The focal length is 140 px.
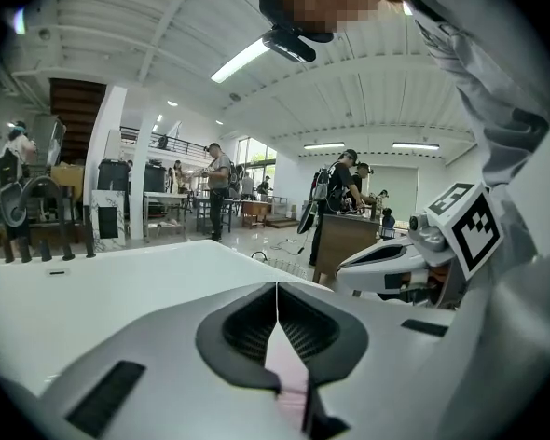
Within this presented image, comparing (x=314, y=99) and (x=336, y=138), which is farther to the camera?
(x=336, y=138)

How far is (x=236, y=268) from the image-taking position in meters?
0.581

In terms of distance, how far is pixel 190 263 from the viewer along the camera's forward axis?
61.0 centimetres

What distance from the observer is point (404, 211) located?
151.31 inches

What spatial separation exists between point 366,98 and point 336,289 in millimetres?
3048

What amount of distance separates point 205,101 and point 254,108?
1077 millimetres

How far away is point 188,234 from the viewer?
2.570 m

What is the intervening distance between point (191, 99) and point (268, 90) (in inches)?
62.46

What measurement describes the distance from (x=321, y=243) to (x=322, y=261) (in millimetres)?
168

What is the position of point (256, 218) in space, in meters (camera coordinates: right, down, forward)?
(-0.551, -0.041, 4.227)

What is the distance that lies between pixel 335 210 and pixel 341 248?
588mm

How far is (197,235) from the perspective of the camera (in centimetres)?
260.5

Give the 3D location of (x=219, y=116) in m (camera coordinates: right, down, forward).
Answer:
(-1.272, -2.348, 2.640)

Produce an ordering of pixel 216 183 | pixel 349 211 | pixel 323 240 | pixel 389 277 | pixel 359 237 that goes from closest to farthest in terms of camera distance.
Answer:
pixel 389 277 < pixel 359 237 < pixel 323 240 < pixel 349 211 < pixel 216 183

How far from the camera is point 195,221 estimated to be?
2.880 metres

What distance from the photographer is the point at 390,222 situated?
3.681 metres

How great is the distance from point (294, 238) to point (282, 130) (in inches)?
117.57

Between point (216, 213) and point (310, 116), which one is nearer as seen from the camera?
point (216, 213)

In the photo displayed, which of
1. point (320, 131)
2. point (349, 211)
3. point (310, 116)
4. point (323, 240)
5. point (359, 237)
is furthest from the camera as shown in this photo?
point (320, 131)

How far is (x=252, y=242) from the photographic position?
2.654 metres

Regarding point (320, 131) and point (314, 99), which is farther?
point (320, 131)

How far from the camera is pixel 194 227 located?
2.878 m

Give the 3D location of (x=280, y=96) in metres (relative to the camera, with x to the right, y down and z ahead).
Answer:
(0.097, -2.353, 2.141)
